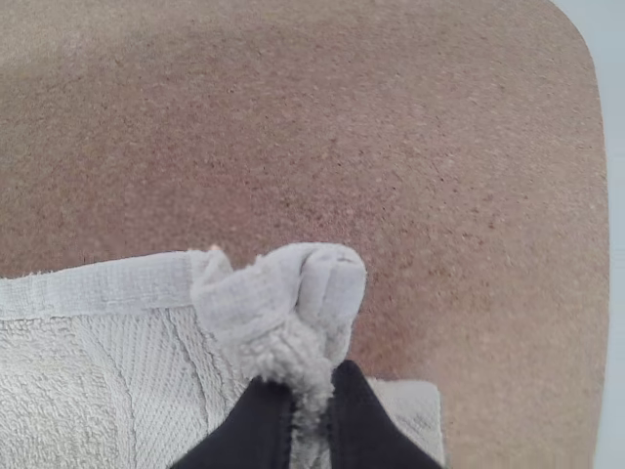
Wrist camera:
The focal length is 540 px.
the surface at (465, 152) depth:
18.7 centimetres
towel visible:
yes
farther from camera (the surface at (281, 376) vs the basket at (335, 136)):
not in frame
